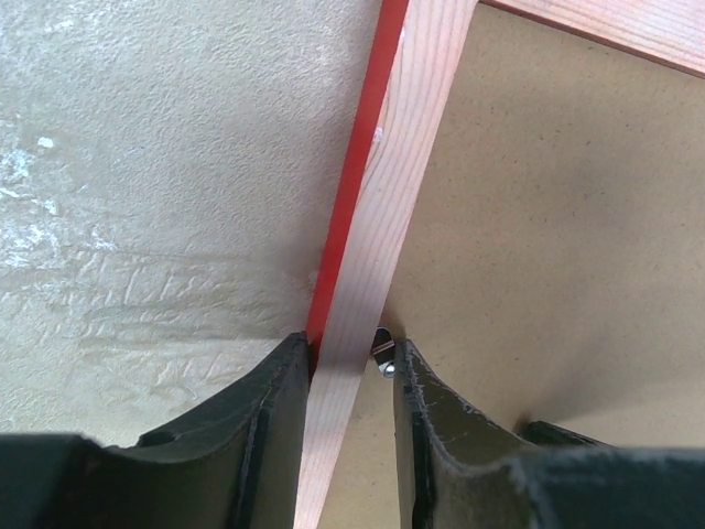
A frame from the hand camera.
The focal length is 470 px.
Of the spot at pixel column 347, row 348 and the spot at pixel column 372, row 24, which has the smaller depth?
Pretty sure it's the spot at pixel column 372, row 24.
Depth reading at the spot at pixel column 216, row 429?
About 8.0 centimeters.
Depth reading at the spot at pixel column 182, row 374?
The camera is 15.2 centimeters from the spot at pixel column 182, row 374.
Tell me the distance from the camera to the spot at pixel column 73, row 152.
Roughly 11.5 centimeters from the viewpoint.
